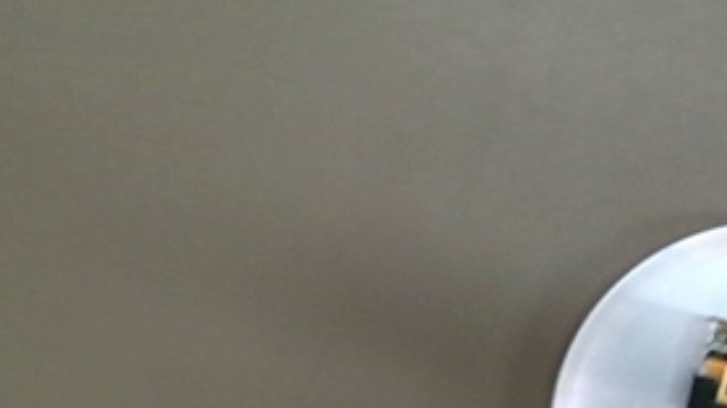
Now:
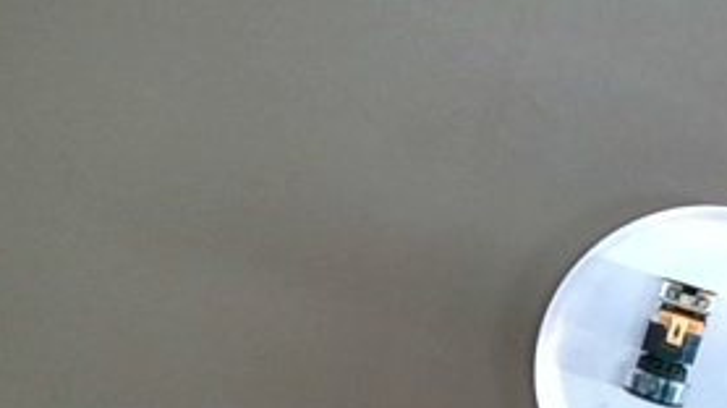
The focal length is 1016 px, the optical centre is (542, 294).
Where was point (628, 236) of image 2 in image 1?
[664, 265]
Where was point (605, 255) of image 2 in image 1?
[635, 290]
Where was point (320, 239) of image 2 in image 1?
[278, 287]
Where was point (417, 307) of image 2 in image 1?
[401, 367]
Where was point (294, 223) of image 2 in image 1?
[245, 269]
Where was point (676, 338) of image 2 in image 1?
out of view
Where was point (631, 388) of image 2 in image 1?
out of view
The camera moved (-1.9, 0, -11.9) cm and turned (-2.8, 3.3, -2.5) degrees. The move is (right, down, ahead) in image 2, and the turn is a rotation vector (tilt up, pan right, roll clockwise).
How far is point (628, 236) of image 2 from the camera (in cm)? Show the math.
Match in image 1: (664, 265)
Lens distortion: small
Corrected for the turn = (664, 265) rotated by (2.8, -3.3, 2.5) degrees = (607, 220)
Parallax in x = 607 − 628 = -21 px
Pixels from centre = 607 − 542 = 65 px
Depth = (focal length × move right − pixels from centre × move ahead) ÷ parallax = (1016 × (-1.9) − 65 × (-11.9)) ÷ (-21) = (-1930.4 − (-773.5)) ÷ (-21) = -1156.9 ÷ (-21) = 55.1 cm
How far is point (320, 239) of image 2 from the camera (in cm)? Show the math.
Match in image 1: (278, 287)
Lens distortion: small
Corrected for the turn = (278, 287) rotated by (2.8, -3.3, 2.5) degrees = (216, 224)
Parallax in x = 216 − 320 = -104 px
Pixels from centre = 216 − 542 = -326 px
Depth = (focal length × move right − pixels from centre × move ahead) ÷ parallax = (1016 × (-1.9) − (-326) × (-11.9)) ÷ (-104) = (-1930.4 − 3879.4) ÷ (-104) = -5809.8 ÷ (-104) = 55.9 cm
